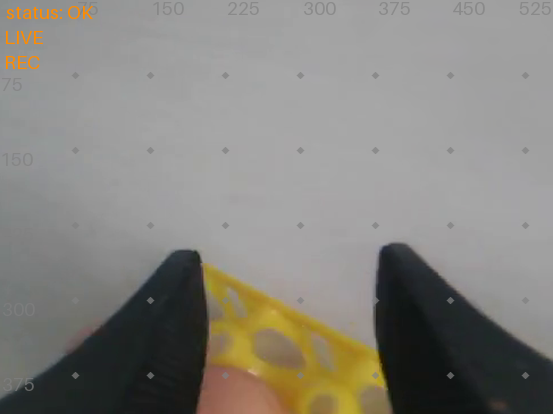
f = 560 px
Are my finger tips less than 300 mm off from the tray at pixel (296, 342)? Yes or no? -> yes
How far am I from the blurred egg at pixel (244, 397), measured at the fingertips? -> Looks like 74 mm.
